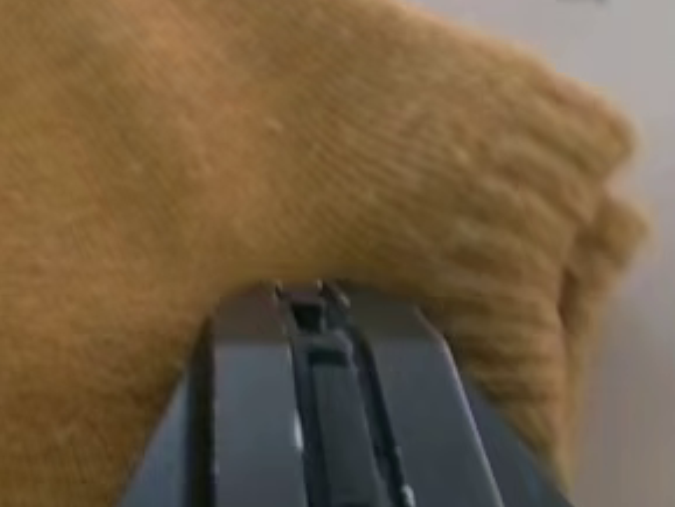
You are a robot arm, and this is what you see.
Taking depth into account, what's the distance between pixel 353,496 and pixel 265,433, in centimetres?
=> roughly 0.8 cm
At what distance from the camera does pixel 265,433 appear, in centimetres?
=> roughly 6.7 cm
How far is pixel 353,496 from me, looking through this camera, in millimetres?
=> roughly 65 mm
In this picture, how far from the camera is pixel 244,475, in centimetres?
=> roughly 6.4 cm
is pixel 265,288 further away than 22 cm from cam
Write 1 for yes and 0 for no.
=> 0
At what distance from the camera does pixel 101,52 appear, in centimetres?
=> roughly 11.3 cm
